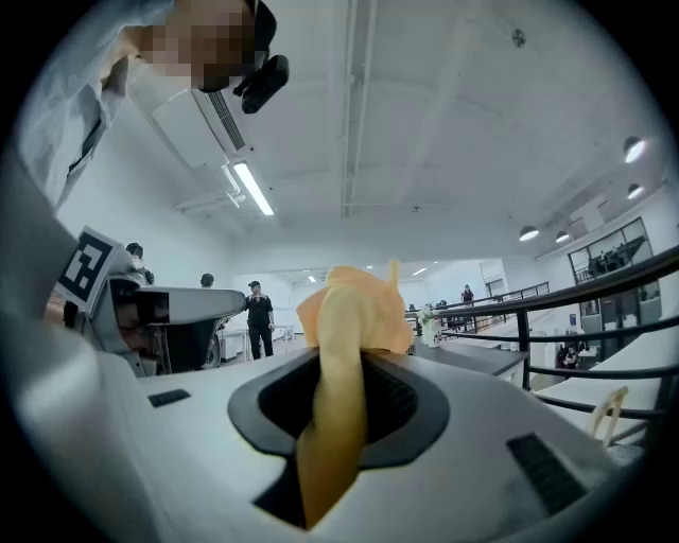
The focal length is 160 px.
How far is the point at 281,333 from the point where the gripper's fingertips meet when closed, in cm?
724.9

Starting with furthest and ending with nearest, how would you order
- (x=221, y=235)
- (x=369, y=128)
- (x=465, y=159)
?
(x=221, y=235) > (x=465, y=159) > (x=369, y=128)

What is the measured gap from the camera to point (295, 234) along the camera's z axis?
3.812 m

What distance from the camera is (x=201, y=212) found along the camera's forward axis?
2552 millimetres

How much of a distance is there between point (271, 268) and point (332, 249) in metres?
1.552

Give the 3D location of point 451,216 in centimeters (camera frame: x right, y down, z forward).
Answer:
(308.7, -147.3, 392.0)

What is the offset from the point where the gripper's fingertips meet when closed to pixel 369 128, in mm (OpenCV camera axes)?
(410, -2131, 1806)

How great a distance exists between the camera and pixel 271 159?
7.080 feet

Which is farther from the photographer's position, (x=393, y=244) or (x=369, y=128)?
(x=393, y=244)

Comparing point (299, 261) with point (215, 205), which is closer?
point (215, 205)

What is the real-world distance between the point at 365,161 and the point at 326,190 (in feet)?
3.169

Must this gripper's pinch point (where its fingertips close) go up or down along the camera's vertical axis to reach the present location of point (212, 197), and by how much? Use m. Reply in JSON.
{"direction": "up", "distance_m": 1.144}

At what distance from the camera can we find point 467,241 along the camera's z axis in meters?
3.837

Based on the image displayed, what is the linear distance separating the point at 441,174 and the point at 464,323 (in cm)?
395.6

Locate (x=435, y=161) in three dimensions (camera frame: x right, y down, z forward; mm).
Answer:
(1789, -2063, 2490)

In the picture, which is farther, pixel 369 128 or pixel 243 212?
pixel 243 212

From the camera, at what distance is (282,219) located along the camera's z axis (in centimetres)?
380.1

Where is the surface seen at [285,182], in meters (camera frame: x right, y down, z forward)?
(-1.057, -1.605, 2.693)

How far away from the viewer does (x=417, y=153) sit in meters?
2.326

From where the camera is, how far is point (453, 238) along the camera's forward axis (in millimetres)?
3856

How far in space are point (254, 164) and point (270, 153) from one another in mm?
360

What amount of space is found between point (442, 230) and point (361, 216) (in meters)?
2.271

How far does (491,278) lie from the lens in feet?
14.396

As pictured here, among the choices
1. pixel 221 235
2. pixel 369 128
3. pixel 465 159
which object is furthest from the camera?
pixel 221 235

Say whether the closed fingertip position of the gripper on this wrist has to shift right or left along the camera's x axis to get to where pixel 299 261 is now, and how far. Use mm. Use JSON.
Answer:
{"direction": "left", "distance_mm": 1003}

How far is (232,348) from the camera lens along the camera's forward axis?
10.645ft

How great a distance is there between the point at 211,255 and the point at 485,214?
7.622 m
